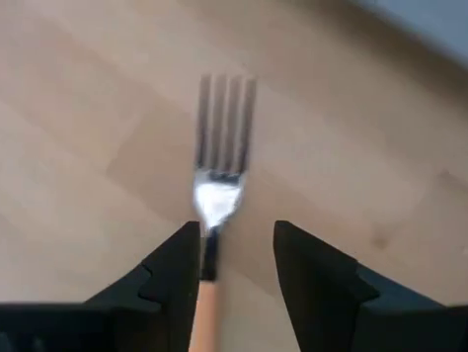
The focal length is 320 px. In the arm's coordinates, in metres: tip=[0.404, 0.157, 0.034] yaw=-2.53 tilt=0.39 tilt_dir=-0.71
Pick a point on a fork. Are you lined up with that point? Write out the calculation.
Fork: at (219, 188)
Spot straight below the gripper: (242, 216)
Error right in the image ≈ -0.011 m
Error up in the image ≈ 0.014 m
Image right, in the arm's axes = (cos(yaw), sin(yaw)) = (cos(-2.53), sin(-2.53)) = (-0.819, -0.574)
Image up, in the arm's axes = (-sin(yaw), cos(yaw)) = (0.574, -0.819)
Move = error right × image right + error up × image up = -0.011 × (-0.819, -0.574) + 0.014 × (0.574, -0.819) = (0.017, -0.005) m
Goal = tip + move = (0.404, 0.157) + (0.017, -0.005) = (0.421, 0.152) m
Length of the move = √(0.017² + (-0.005)²) = 0.018 m
Lined up (within 0.02 m)? 0.018 < 0.02, so yes
